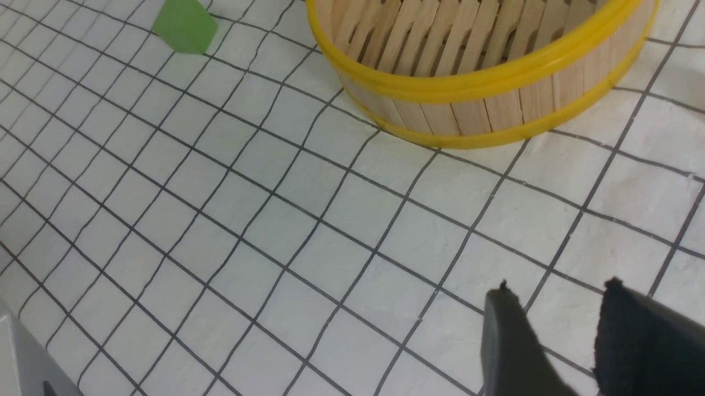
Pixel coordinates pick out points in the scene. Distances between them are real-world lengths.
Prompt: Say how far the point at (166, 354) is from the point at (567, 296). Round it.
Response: Approx. 10 inches

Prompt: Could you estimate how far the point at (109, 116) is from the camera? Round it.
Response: Approx. 19 inches

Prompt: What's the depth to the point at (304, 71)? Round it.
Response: Approx. 16 inches

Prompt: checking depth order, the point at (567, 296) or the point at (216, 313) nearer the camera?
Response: The point at (567, 296)

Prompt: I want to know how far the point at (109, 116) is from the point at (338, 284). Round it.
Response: Approx. 12 inches

